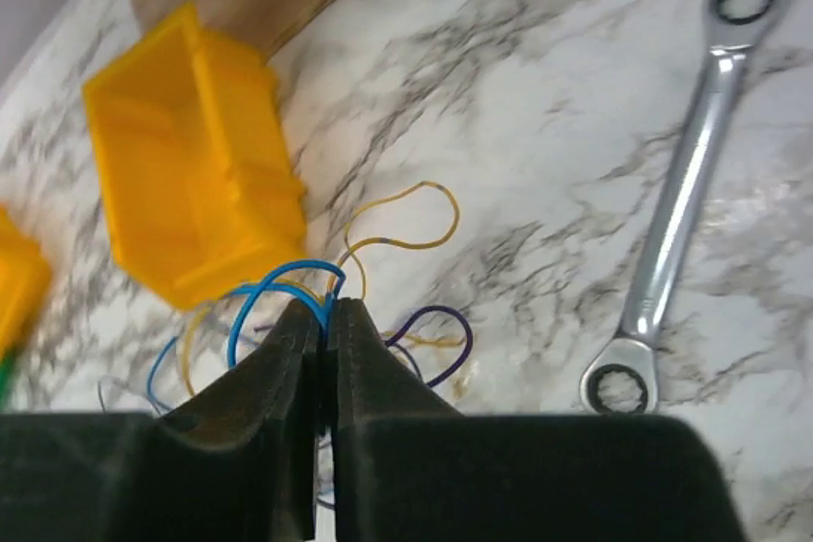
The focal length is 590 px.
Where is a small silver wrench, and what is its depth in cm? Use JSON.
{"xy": [628, 353], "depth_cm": 28.5}
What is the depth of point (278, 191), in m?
0.389
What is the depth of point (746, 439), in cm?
26.3
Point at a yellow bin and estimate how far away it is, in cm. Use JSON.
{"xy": [202, 190], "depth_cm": 46.7}
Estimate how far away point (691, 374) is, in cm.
27.8
